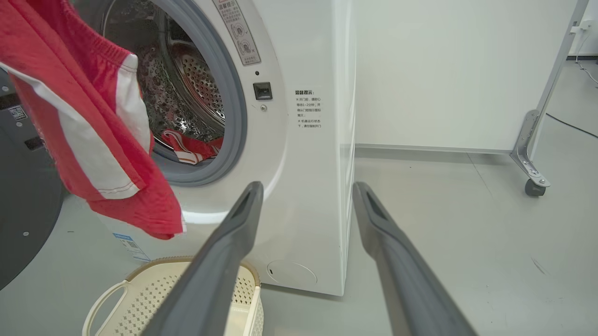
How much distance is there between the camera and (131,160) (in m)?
0.24

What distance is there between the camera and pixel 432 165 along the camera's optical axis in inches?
36.18

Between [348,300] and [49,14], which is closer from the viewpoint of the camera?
[49,14]

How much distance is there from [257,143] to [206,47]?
0.429ft

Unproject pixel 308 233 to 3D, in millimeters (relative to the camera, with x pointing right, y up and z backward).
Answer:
(19, -81, -395)

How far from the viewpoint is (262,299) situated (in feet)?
1.80

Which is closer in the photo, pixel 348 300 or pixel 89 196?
pixel 89 196

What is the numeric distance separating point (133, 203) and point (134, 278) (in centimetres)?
29.6

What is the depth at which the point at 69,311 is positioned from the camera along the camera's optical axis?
56.5cm

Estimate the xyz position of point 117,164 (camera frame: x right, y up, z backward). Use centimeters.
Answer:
(-19.2, 2.3, -24.2)

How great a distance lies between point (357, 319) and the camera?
1.576ft

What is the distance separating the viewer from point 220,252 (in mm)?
71

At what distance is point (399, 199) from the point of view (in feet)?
2.56

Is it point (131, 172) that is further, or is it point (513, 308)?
point (513, 308)

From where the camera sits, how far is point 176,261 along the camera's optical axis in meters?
0.48

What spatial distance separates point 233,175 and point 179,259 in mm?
244

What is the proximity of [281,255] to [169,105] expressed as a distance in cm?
55.9
